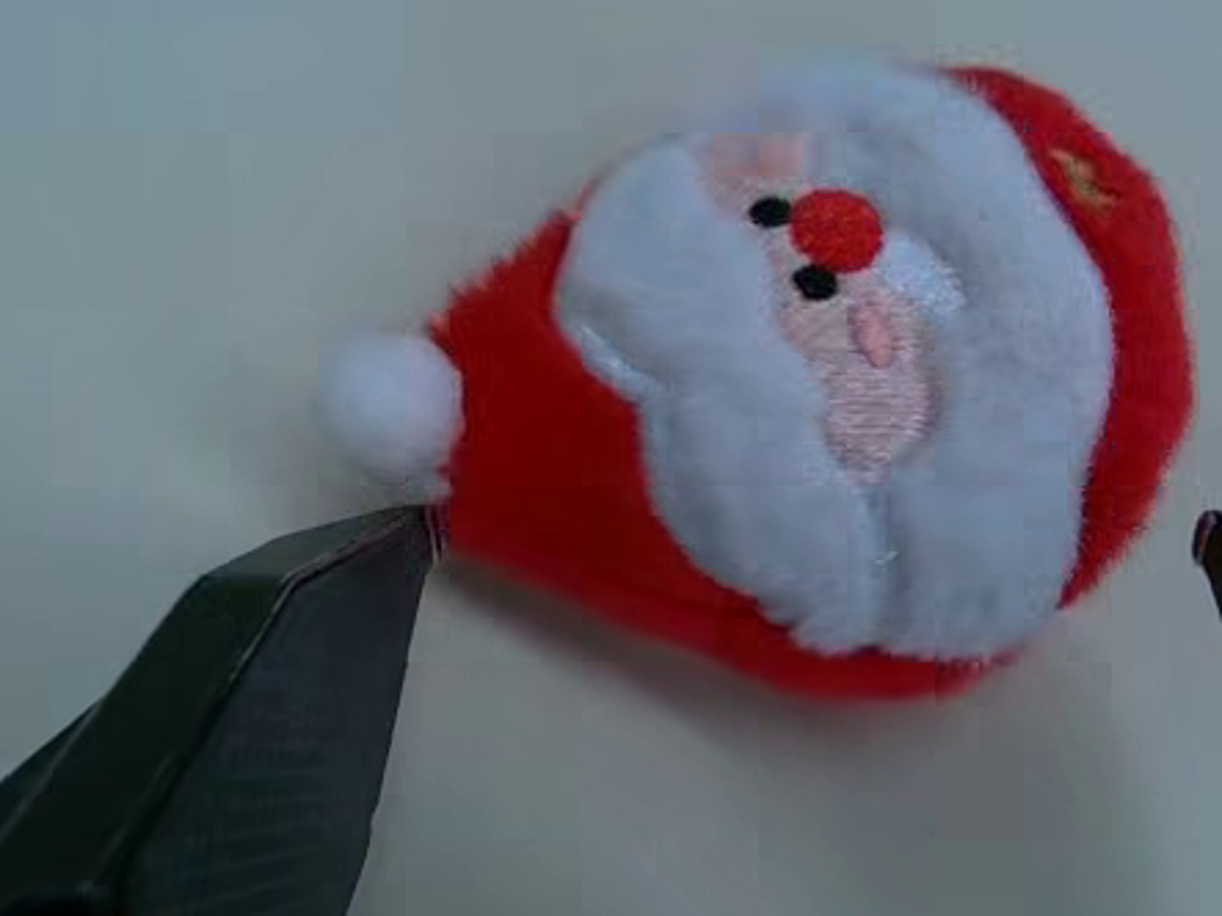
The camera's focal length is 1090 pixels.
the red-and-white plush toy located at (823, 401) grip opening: 0.08 m
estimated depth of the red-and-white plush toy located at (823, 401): 0.10 m
